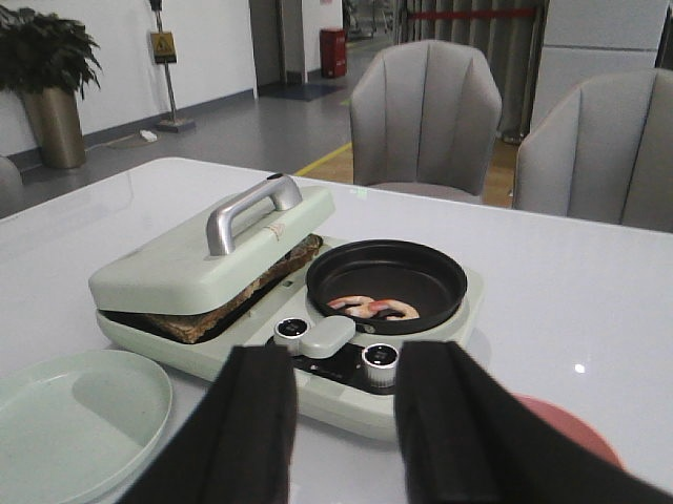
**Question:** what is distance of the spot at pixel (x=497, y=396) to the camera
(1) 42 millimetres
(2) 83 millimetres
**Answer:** (2)

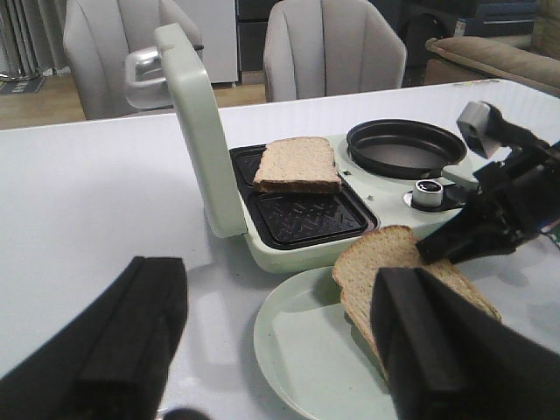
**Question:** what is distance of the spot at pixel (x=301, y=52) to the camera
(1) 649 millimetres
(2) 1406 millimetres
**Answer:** (2)

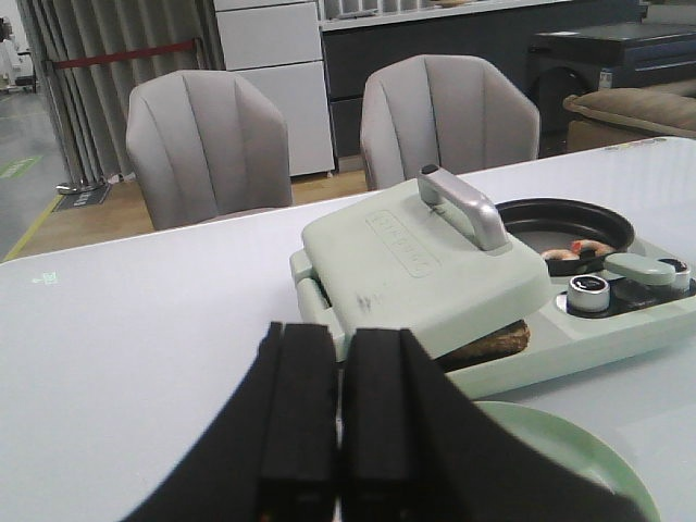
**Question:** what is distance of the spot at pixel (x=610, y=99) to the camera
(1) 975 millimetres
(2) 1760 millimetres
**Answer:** (2)

